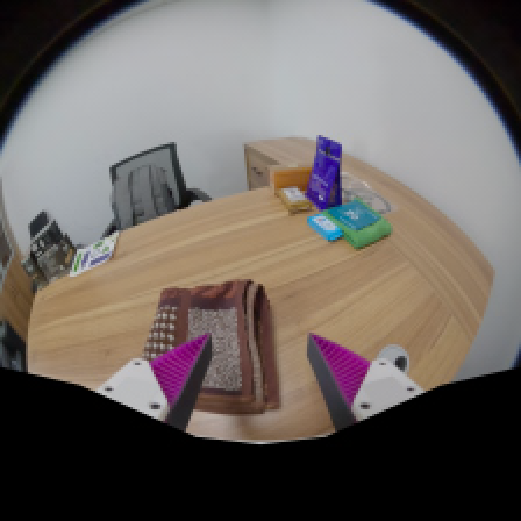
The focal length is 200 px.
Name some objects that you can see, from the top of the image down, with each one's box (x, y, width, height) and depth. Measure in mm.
1. purple bag: [307, 135, 35, 77]; 492 mm
2. black office chair: [102, 142, 110, 95]; 912 mm
3. wooden cabinet: [244, 144, 33, 44]; 1071 mm
4. gray backpack: [112, 165, 65, 65]; 817 mm
5. orange cardboard box: [270, 165, 42, 28]; 566 mm
6. clear plastic container: [342, 172, 56, 42]; 622 mm
7. blue small packet: [328, 200, 53, 30]; 458 mm
8. green wipes package: [323, 200, 70, 49]; 427 mm
9. blue small packet: [307, 214, 37, 28]; 456 mm
10. brown folded cloth: [144, 279, 135, 135]; 215 mm

